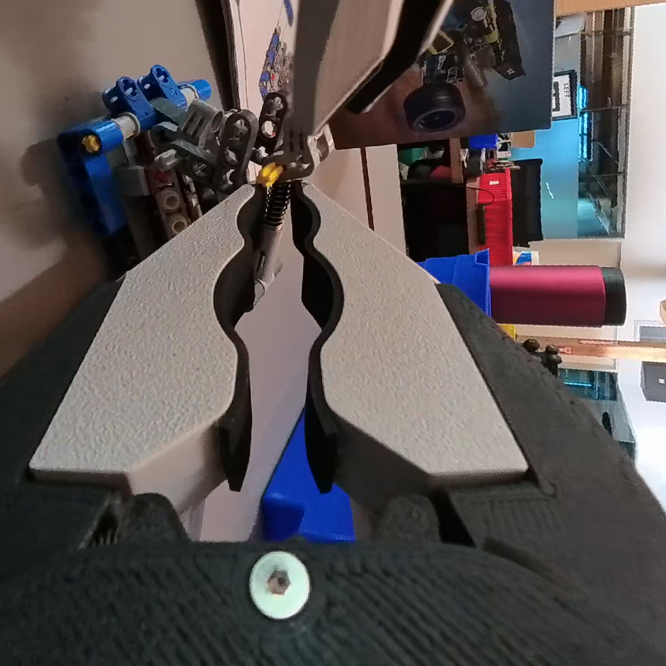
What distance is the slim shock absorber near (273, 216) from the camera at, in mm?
132 mm.
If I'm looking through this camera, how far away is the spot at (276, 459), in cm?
28.8 cm.
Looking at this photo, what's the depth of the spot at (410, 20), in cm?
11.2 cm.
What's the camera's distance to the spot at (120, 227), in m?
0.146 m.
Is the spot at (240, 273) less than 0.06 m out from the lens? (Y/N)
N.
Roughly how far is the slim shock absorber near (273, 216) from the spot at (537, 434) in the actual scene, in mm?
84 mm.
